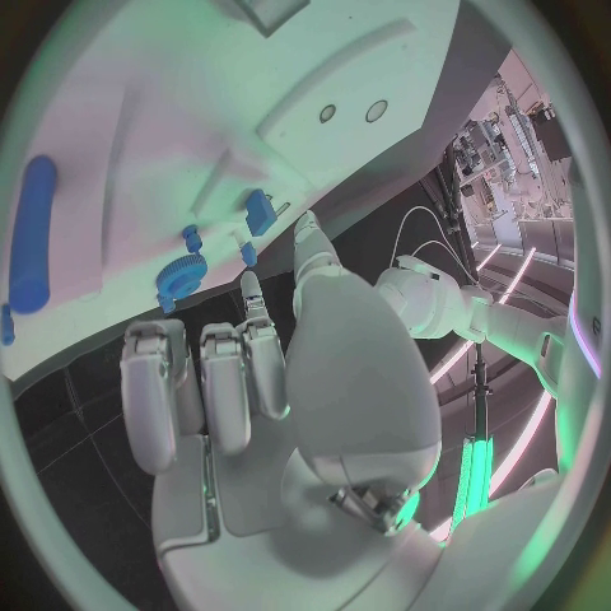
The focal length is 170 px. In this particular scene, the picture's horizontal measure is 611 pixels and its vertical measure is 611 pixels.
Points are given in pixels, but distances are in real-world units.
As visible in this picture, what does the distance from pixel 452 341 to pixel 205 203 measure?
56.63 inches

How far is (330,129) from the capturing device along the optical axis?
102 millimetres

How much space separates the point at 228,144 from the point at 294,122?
4.2 centimetres

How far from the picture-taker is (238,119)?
0.222ft

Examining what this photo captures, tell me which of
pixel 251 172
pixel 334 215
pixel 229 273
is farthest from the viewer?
pixel 334 215

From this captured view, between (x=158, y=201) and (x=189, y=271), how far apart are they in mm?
92

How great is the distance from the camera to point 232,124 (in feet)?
0.225

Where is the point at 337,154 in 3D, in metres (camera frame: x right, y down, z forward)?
(0.037, -0.118, 0.140)

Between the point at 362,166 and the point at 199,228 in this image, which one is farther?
the point at 362,166

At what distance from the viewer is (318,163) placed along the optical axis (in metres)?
0.139

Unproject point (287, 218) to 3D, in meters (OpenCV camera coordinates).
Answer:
(-0.017, -0.095, 0.220)

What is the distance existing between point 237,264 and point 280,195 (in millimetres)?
154

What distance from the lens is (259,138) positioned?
87mm

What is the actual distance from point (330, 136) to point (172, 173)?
0.377ft

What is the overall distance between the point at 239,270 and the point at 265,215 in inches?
8.46

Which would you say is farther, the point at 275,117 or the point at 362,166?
the point at 362,166

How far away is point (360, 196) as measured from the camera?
32.3 centimetres

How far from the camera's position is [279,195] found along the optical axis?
15.3cm

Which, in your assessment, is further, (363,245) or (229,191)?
(363,245)

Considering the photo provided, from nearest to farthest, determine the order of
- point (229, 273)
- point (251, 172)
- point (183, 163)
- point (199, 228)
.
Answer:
point (183, 163) → point (251, 172) → point (199, 228) → point (229, 273)

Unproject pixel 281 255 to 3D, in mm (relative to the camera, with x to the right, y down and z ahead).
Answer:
(-45, -102, 422)

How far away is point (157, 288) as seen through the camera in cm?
16.3

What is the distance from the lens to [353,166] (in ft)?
0.584
